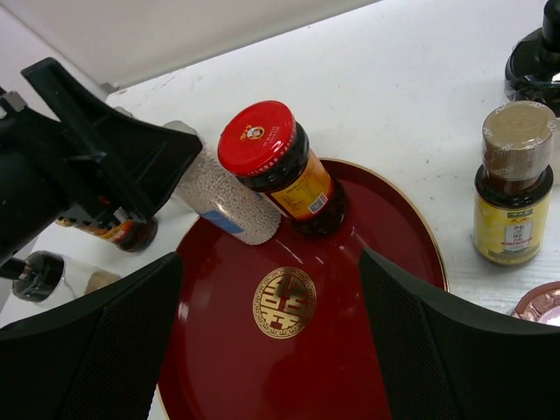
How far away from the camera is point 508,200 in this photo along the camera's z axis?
0.18 meters

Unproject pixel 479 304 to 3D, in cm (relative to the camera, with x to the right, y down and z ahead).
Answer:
(15.2, 6.9, 26.0)

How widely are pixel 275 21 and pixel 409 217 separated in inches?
17.71

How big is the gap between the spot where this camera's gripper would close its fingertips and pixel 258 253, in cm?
23.1

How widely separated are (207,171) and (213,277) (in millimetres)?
154

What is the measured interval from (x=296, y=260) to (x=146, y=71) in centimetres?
63.9

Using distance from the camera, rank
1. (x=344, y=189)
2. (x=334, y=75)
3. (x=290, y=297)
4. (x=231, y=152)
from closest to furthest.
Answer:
(x=231, y=152) → (x=290, y=297) → (x=344, y=189) → (x=334, y=75)

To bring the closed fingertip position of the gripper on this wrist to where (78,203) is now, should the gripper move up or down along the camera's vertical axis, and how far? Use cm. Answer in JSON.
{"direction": "up", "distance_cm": 2.5}

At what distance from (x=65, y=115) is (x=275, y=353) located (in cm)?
25.5

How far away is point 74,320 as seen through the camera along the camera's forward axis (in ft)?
0.25

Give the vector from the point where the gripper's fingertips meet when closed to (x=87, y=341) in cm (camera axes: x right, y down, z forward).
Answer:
(-3.9, 1.0, -7.2)

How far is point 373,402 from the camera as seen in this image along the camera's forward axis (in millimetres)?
263

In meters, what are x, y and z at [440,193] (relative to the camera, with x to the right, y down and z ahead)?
(0.145, -0.018, 0.312)

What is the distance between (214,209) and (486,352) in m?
0.28

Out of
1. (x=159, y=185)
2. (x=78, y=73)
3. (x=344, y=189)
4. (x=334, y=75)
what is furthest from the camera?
(x=78, y=73)

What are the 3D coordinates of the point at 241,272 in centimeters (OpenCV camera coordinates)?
(-4.3, 6.5, 37.8)

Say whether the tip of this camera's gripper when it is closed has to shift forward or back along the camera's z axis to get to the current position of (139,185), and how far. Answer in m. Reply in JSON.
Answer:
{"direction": "forward", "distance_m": 0.067}

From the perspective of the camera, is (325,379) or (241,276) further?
(241,276)

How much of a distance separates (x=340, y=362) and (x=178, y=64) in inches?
26.58

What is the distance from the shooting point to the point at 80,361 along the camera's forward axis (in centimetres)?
7.5

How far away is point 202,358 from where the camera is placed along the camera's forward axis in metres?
0.36

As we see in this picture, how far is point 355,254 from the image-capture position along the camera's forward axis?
0.32m

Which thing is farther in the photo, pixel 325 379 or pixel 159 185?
pixel 325 379

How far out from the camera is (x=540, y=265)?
0.25m

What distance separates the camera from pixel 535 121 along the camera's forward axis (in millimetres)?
150

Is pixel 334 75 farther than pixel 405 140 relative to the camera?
Yes

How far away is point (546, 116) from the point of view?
14.8 centimetres
